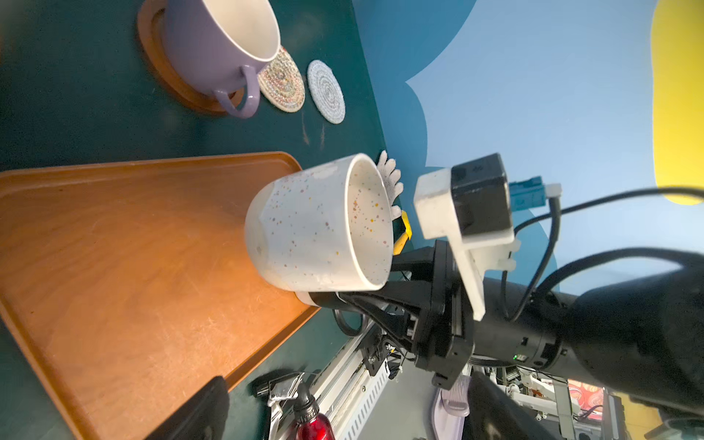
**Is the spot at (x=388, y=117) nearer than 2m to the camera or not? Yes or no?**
Yes

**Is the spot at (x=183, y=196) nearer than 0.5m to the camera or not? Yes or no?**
Yes

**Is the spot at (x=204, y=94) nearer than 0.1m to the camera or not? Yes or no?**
No

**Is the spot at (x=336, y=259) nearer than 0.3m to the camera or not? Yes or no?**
Yes

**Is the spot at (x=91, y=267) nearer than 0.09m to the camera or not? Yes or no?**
No

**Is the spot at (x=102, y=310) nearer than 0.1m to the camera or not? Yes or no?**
No

